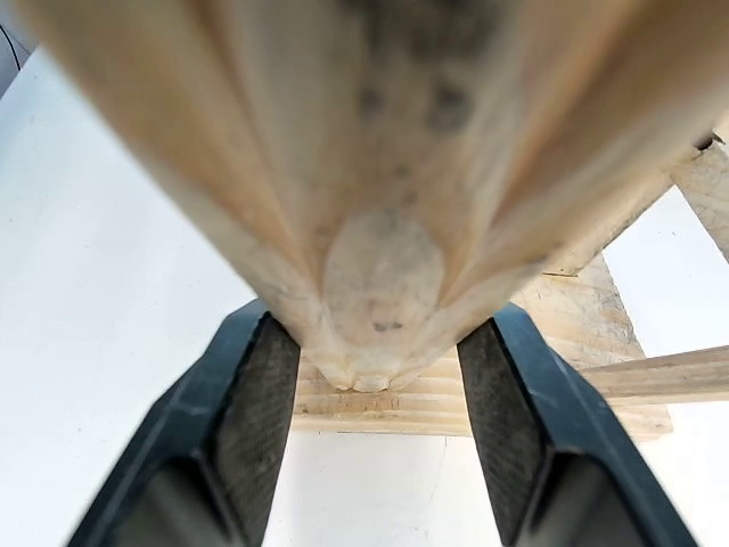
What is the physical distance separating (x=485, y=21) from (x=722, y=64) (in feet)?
0.088

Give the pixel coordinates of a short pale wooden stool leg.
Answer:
(376, 182)

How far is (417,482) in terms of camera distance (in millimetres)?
164

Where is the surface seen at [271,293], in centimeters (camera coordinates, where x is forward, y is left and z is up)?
(6.0, 1.7, -0.1)

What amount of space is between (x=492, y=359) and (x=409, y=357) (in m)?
0.019

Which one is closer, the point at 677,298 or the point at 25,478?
the point at 25,478

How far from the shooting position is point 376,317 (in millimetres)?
63

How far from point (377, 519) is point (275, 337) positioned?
0.127 meters

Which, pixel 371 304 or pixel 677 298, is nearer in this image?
pixel 371 304

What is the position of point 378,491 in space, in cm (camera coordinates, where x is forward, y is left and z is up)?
(16.0, -0.3, -9.5)

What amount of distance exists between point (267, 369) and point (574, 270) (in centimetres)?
23.2

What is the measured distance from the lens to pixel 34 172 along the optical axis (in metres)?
0.242

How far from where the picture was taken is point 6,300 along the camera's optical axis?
0.194m

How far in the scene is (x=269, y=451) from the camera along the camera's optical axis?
72 mm

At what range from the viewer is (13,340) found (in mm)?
183

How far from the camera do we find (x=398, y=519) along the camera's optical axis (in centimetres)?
15.7

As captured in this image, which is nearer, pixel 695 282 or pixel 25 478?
pixel 25 478

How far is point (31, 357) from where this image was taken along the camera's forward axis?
180mm
